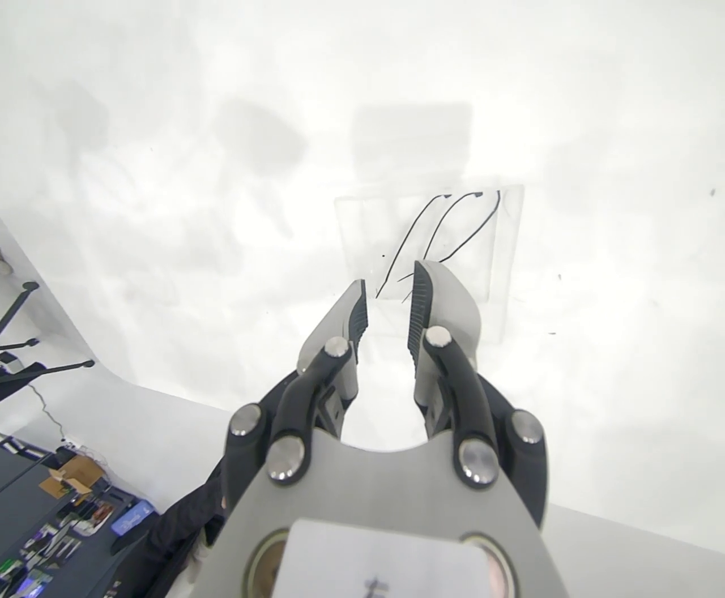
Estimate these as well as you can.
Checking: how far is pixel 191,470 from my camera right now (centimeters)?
237.5 centimeters
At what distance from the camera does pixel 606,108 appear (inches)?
4.9 inches
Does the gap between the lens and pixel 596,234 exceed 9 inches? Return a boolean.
false
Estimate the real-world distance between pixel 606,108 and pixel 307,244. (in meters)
0.193 meters
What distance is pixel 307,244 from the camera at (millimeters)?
198 millimeters
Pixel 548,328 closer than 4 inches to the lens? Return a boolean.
false
